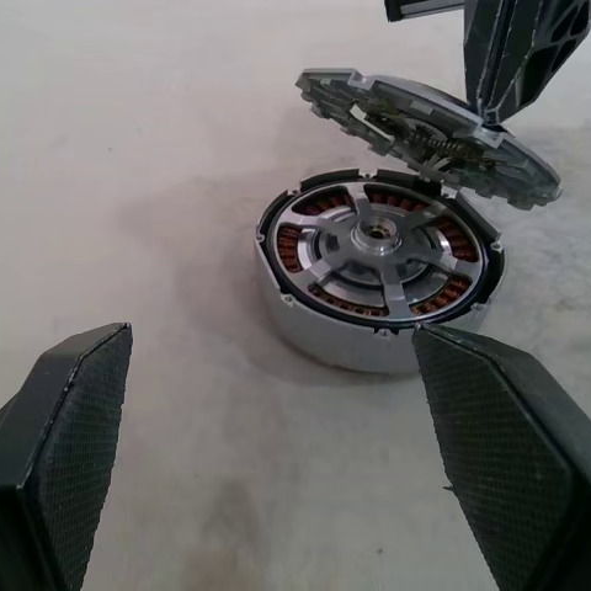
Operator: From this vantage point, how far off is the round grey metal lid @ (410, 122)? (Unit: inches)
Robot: 5.7
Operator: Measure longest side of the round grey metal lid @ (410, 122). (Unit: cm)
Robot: 8.6
